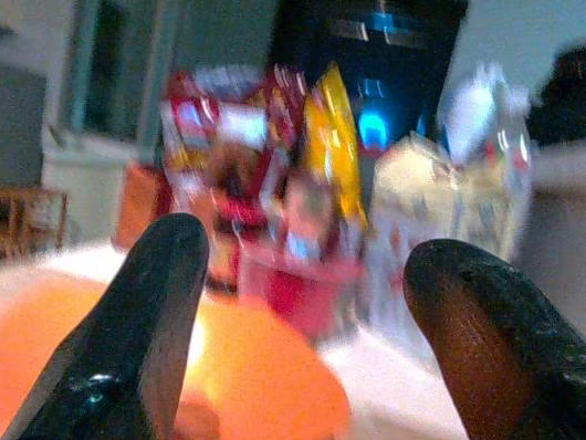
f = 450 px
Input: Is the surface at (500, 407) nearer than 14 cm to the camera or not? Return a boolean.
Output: true
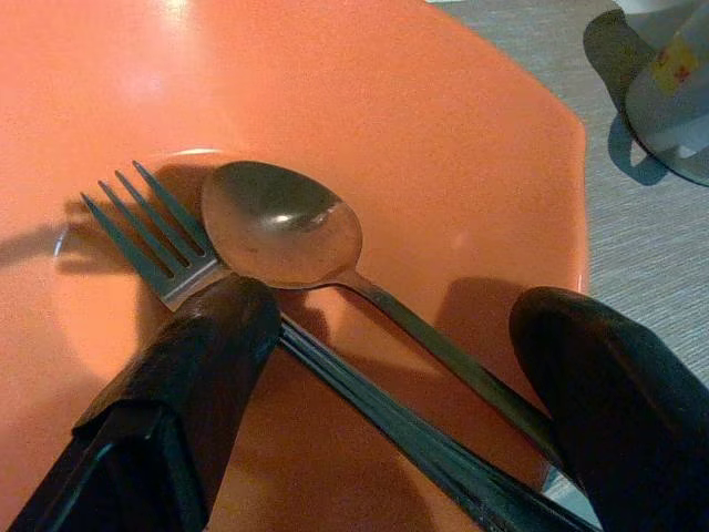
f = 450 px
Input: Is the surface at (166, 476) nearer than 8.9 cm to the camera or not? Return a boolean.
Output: true
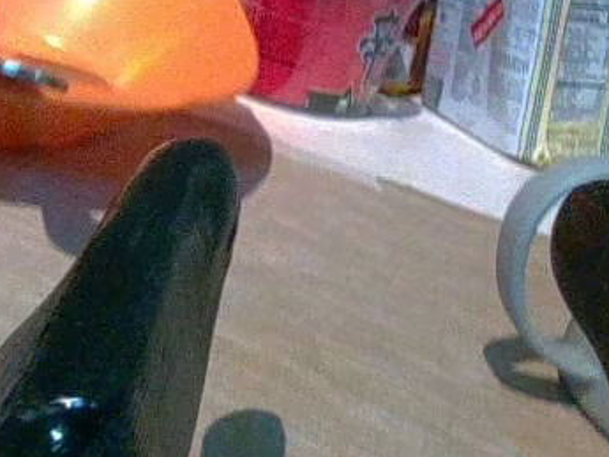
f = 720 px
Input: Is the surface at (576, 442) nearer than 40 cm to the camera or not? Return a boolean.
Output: true
